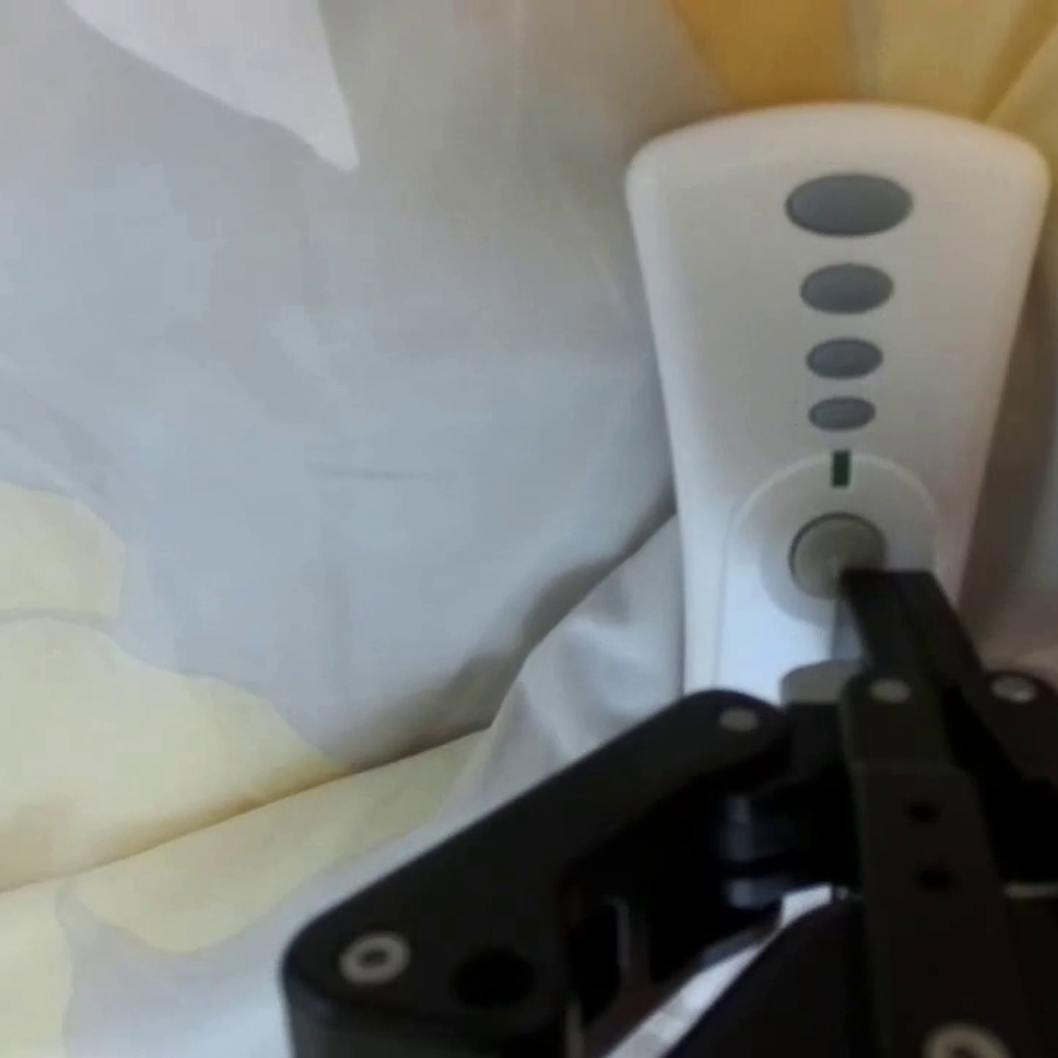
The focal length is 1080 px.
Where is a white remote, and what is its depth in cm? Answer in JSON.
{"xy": [726, 338], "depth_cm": 14.9}
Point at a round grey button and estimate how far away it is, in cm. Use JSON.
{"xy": [829, 550], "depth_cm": 16.3}
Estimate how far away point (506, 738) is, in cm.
20.2
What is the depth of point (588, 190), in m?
0.16
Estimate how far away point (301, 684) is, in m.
0.21
